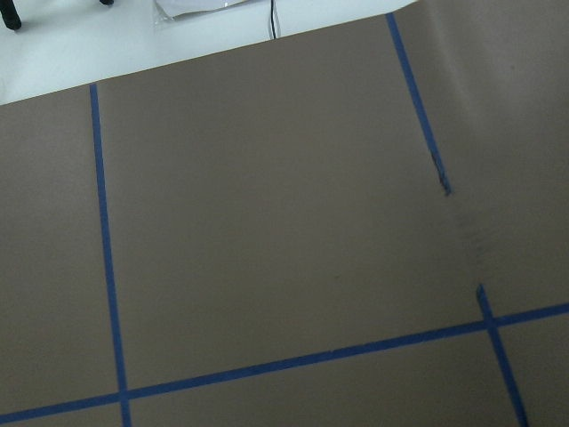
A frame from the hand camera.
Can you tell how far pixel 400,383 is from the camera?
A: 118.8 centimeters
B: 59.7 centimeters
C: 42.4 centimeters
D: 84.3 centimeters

C

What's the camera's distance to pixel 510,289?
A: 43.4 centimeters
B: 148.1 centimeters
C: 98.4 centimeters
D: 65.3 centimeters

A

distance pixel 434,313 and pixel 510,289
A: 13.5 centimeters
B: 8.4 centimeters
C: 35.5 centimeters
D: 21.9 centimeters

B

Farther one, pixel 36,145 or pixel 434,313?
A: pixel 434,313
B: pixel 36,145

B

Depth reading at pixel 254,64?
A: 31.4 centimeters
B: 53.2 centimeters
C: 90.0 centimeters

B

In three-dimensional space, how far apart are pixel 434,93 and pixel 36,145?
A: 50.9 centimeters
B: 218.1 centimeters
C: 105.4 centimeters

A

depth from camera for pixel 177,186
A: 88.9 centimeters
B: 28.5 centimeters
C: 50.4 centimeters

C

